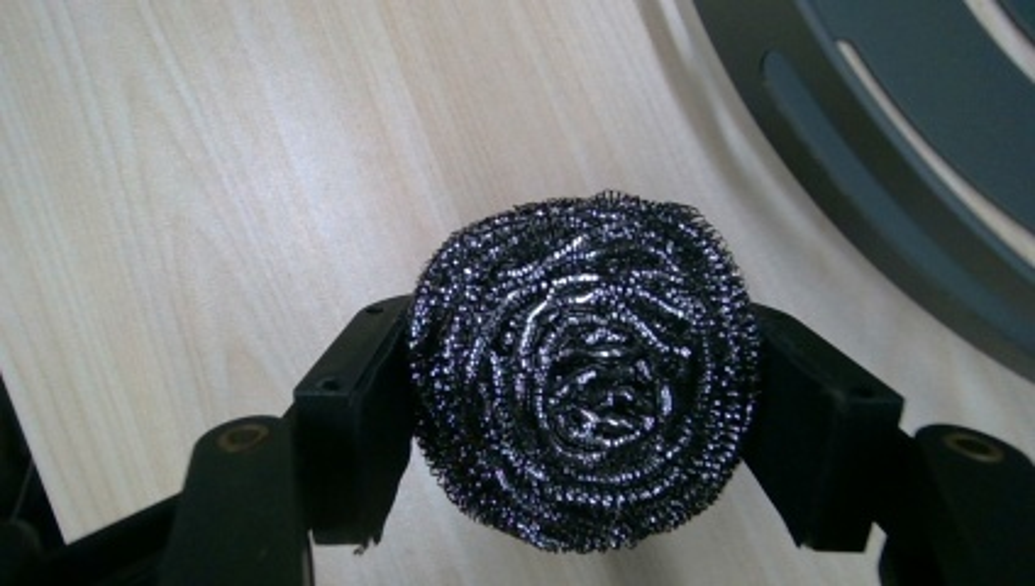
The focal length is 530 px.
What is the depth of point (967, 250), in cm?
12.1
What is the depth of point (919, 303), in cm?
14.9
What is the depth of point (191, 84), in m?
0.160
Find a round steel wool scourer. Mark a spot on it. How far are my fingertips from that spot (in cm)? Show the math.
Where the fingertips would meet: at (558, 323), depth ~ 11.2 cm
Round steel wool scourer: at (584, 340), depth ~ 6.4 cm
Ahead = object depth - fingertip depth = 6.4 - 11.2 = -4.8 cm
Right of the fingertips ~ -0.1 cm
Down from the fingertips ~ -0.1 cm
Straight-line distance = sqrt(ahead**2 + right**2 + down**2) = sqrt((-4.8)**2 + (-0.1)**2 + (-0.1)**2) = 4.8 cm
